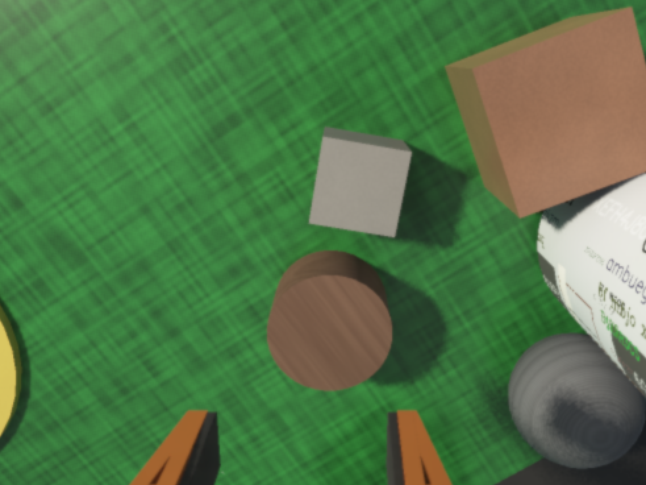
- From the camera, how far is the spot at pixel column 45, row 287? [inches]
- Maybe 8.5 in.
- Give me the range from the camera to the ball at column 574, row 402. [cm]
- 18.1 cm or so.
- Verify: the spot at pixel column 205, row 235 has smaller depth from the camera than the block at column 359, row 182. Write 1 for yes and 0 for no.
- 0
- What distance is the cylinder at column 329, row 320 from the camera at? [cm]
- Depth: 19.1 cm.
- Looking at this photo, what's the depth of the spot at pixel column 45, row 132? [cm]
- Estimated at 20.1 cm.
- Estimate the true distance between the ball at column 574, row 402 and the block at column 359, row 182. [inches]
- 3.6 in or so.
